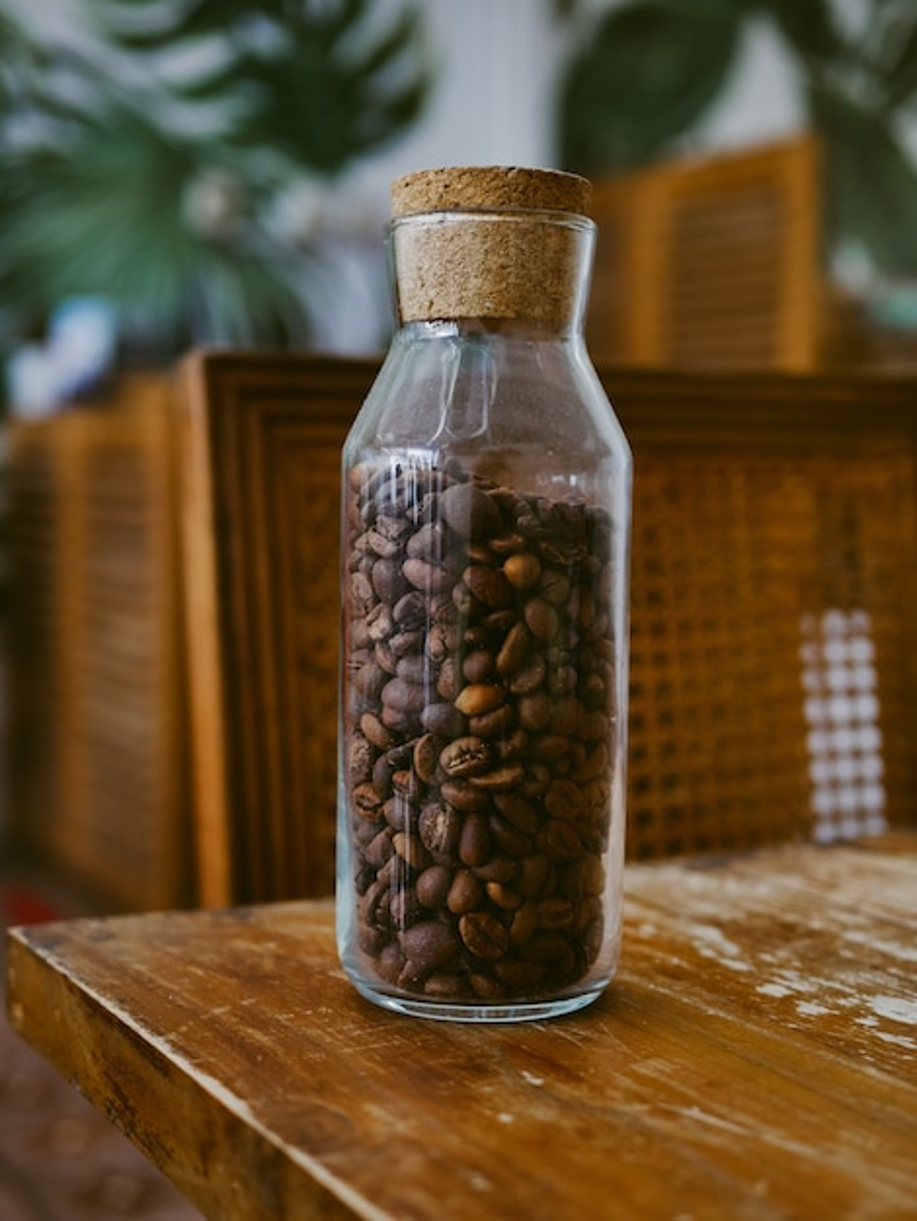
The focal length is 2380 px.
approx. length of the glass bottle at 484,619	215mm
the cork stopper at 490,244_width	50mm
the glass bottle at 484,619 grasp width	71mm
